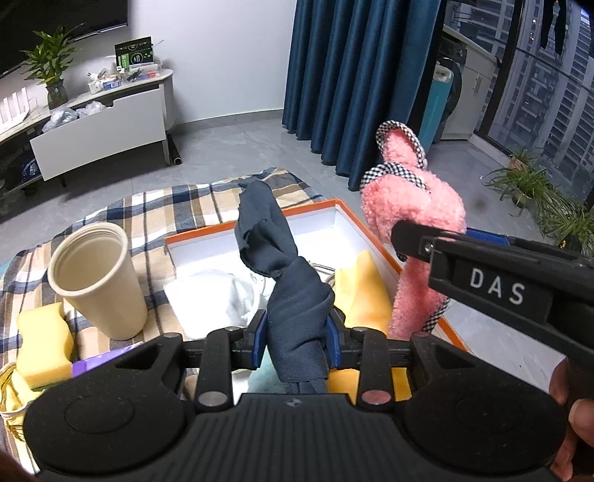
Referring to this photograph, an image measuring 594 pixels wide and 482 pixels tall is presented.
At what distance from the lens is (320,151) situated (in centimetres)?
129.4

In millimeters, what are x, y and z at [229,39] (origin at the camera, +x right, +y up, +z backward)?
(-351, 1130, -1099)

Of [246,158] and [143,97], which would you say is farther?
[246,158]

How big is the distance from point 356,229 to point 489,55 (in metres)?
2.228

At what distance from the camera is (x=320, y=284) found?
0.139m

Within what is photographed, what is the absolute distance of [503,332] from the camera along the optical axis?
0.694 m

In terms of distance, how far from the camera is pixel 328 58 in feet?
3.207

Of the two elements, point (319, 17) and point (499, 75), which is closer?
point (319, 17)

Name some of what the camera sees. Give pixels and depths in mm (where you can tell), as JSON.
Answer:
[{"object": "yellow cloth", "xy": [365, 286], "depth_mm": 256}, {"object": "yellow sponge", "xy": [44, 341]}, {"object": "open white drawer", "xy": [100, 129], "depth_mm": 767}, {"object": "white cloth", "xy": [223, 293]}, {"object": "dark navy cloth", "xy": [293, 289], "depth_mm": 134}, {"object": "plaid blanket", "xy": [155, 211], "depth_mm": 368}]

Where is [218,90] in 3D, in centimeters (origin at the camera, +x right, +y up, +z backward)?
(-43.8, 91.5, -130.8)

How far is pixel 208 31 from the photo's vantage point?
3.326 feet

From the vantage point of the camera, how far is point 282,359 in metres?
0.126

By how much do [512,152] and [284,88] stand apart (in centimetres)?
191.8

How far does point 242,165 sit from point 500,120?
7.272 feet

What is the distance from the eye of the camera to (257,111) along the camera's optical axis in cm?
151.8

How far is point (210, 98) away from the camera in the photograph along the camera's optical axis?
52.13 inches

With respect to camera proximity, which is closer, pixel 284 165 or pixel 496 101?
pixel 284 165

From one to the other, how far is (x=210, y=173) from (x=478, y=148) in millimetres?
2162
